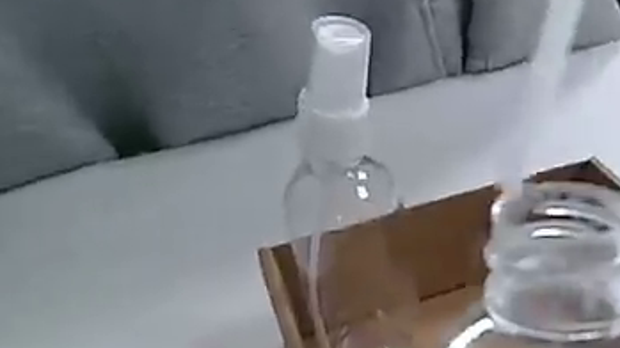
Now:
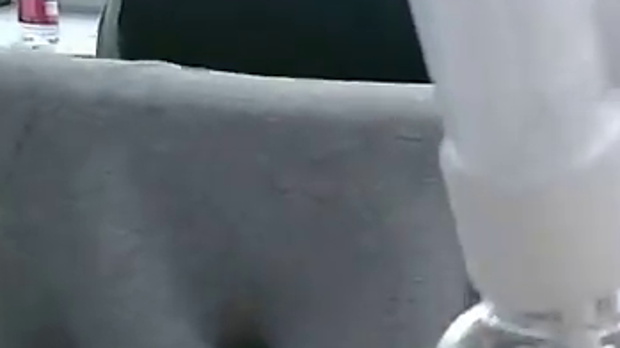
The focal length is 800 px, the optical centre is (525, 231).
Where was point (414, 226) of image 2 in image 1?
out of view
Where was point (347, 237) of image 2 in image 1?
out of view
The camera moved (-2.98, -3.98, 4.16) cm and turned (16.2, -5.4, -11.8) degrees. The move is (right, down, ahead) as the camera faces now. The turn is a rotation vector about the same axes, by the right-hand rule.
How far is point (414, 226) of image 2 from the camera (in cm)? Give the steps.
In image 1: out of view, so can't triangulate
Estimated depth ≈ 41.6 cm
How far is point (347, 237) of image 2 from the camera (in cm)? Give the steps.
In image 1: out of view, so can't triangulate
Estimated depth ≈ 41.0 cm
